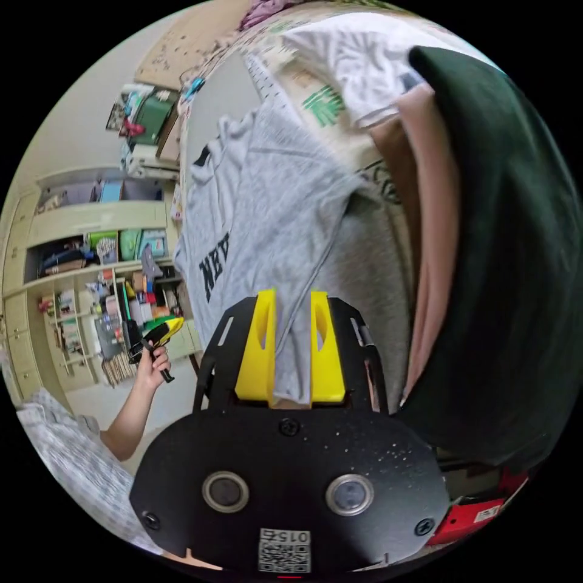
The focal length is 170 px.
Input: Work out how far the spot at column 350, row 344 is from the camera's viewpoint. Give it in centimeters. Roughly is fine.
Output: 8
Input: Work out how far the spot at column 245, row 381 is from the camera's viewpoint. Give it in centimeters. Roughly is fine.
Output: 6
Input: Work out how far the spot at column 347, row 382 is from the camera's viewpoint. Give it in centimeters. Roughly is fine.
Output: 6
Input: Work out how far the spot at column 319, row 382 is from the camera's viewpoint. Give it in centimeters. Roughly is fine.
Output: 6
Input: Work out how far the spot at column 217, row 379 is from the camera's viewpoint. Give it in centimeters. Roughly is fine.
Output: 6
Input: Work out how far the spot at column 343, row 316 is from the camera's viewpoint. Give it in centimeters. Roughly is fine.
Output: 9
